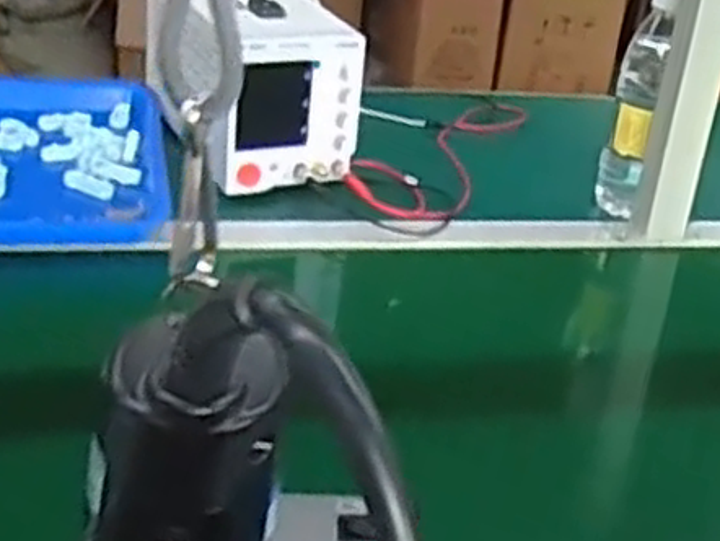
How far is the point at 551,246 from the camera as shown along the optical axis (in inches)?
43.26

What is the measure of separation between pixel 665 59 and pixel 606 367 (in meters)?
0.322

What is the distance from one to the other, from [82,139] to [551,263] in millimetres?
493

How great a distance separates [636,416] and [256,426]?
969mm

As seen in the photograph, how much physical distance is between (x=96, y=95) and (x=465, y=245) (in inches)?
18.01

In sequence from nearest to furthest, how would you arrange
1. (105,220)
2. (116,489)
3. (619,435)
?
1. (116,489)
2. (105,220)
3. (619,435)

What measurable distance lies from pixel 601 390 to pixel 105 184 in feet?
1.752

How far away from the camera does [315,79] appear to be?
1.016m

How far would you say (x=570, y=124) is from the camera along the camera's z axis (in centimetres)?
137.9

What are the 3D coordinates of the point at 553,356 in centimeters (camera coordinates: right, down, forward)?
(20.4, 9.0, 116.2)

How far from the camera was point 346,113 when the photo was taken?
3.427 ft

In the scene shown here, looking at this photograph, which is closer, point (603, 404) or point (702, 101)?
point (702, 101)

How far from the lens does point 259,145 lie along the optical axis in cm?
102.5

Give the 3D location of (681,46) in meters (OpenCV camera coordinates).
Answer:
(0.295, -0.205, 0.983)

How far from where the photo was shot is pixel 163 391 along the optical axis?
0.702ft

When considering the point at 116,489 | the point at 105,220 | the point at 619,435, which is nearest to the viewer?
the point at 116,489

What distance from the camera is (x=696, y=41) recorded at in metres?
0.966

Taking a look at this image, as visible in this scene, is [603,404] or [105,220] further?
[603,404]

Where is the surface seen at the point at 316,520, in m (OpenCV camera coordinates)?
(-0.016, 0.097, 0.442)

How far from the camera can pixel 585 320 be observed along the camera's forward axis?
45.24 inches

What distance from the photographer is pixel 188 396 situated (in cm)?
21.3

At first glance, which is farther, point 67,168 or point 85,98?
point 85,98

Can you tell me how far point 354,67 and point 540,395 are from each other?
0.401m
